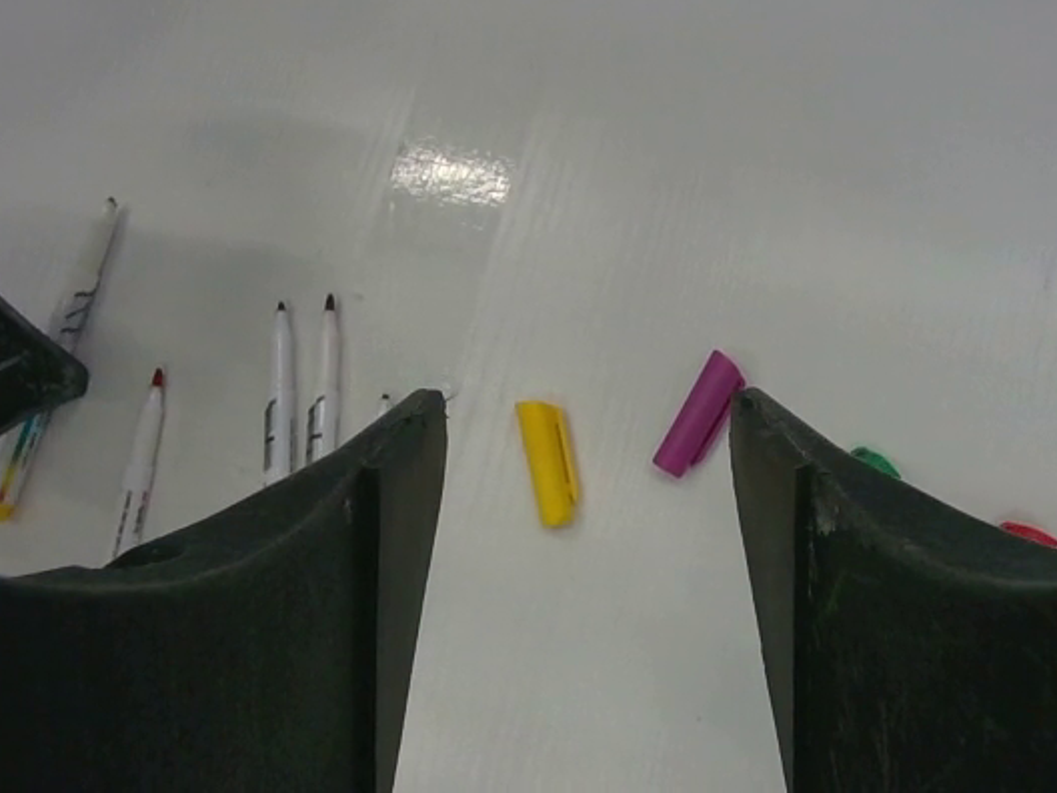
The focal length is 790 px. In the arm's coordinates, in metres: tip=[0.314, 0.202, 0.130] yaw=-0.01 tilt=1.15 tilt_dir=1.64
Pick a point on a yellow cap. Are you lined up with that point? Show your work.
Yellow cap: pixel (545, 433)
Going straight down, the gripper lands at: (655, 454)
Gap right in the picture ≈ -0.036 m
Gap up in the picture ≈ 0.008 m
Picture right, in the arm's axes = (cos(yaw), sin(yaw)) = (cos(-0.01), sin(-0.01)) = (1.000, -0.010)
Picture up, in the arm's axes = (-sin(yaw), cos(yaw)) = (0.010, 1.000)
Move = gap right · picture right + gap up · picture up = -0.036 · (1.000, -0.010) + 0.008 · (0.010, 1.000) = (-0.036, 0.008) m
Target = tip + move = (0.314, 0.202) + (-0.036, 0.008) = (0.278, 0.210) m
Length of the move = √((-0.036)² + 0.008²) = 0.037 m
Lined up (within 0.02 m)? 0.037 ≥ 0.02, so no
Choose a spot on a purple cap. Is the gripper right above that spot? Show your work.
Purple cap: pixel (705, 411)
Going straight down, the gripper lands at: (655, 454)
Gap right in the picture ≈ 0.016 m
Gap up in the picture ≈ 0.013 m
Picture right, in the arm's axes = (cos(yaw), sin(yaw)) = (cos(-0.01), sin(-0.01)) = (1.000, -0.010)
Picture up, in the arm's axes = (-sin(yaw), cos(yaw)) = (0.010, 1.000)
Move = gap right · picture right + gap up · picture up = 0.016 · (1.000, -0.010) + 0.013 · (0.010, 1.000) = (0.016, 0.013) m
Target = tip + move = (0.314, 0.202) + (0.016, 0.013) = (0.330, 0.215) m
Length of the move = √(0.016² + 0.013²) = 0.021 m
Lined up (within 0.02 m)? 0.021 ≥ 0.02, so no
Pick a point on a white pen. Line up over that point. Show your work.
White pen: pixel (135, 491)
Going straight down, the gripper lands at: (655, 454)
Gap right in the picture ≈ -0.189 m
Gap up in the picture ≈ -0.009 m
Picture right, in the arm's axes = (cos(yaw), sin(yaw)) = (cos(-0.01), sin(-0.01)) = (1.000, -0.010)
Picture up, in the arm's axes = (-sin(yaw), cos(yaw)) = (0.010, 1.000)
Move = gap right · picture right + gap up · picture up = -0.189 · (1.000, -0.010) + (-0.009) · (0.010, 1.000) = (-0.189, -0.007) m
Target = tip + move = (0.314, 0.202) + (-0.189, -0.007) = (0.125, 0.195) m
Length of the move = √((-0.189)² + (-0.007)²) = 0.189 m
Lined up already (within 0.02 m)? 0.189 ≥ 0.02, so no
